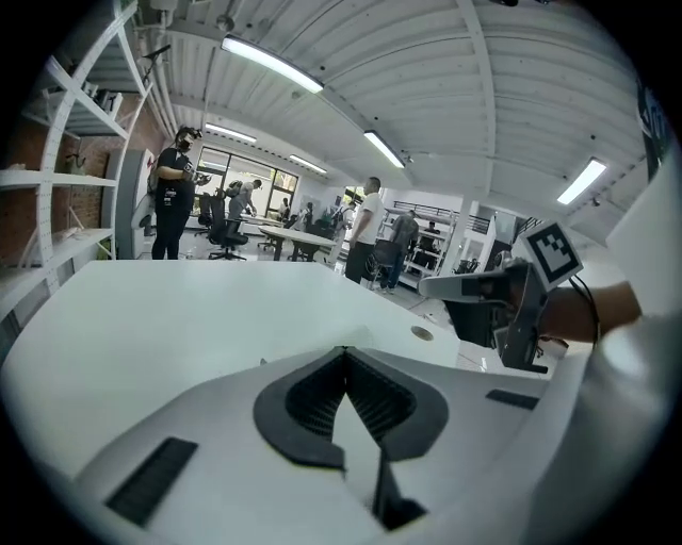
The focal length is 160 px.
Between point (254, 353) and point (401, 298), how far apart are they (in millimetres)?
3077

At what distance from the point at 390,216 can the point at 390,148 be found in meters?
2.221

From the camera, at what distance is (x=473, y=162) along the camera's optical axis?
6.892 ft

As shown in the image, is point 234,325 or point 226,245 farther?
point 226,245

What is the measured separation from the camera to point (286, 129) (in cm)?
277.4

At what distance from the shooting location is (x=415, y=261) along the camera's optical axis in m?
4.252

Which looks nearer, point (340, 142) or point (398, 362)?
point (398, 362)

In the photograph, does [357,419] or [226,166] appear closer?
[357,419]

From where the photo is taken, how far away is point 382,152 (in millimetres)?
3004

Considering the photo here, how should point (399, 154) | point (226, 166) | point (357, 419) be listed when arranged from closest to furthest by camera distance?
1. point (357, 419)
2. point (399, 154)
3. point (226, 166)

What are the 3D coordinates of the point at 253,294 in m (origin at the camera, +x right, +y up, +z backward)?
(-0.195, -0.053, -0.326)

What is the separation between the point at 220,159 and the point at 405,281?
644.4cm

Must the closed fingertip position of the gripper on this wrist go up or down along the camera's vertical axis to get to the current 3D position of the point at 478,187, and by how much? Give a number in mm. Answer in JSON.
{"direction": "up", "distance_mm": 1977}

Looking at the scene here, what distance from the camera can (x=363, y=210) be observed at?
1.678 metres

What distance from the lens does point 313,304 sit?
1.196ft

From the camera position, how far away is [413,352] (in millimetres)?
273

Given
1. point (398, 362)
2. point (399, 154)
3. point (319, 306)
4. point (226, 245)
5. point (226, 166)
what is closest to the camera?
point (398, 362)

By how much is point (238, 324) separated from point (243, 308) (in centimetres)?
5.0

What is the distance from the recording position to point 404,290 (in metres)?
3.555

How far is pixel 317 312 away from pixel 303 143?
175.83 inches

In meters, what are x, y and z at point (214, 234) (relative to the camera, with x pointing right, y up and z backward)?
(-1.844, 0.519, -1.956)

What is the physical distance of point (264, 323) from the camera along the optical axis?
0.254 metres

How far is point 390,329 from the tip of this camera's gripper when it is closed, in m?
0.263

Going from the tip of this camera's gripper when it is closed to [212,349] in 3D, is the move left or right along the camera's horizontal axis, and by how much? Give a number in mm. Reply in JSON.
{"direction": "left", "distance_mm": 177}

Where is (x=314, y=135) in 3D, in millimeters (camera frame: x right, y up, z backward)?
(-591, 2974, -2908)

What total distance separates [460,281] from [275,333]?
26.6cm

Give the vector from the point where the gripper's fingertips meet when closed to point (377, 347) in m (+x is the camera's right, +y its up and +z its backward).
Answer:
(0.056, -0.085, -0.158)
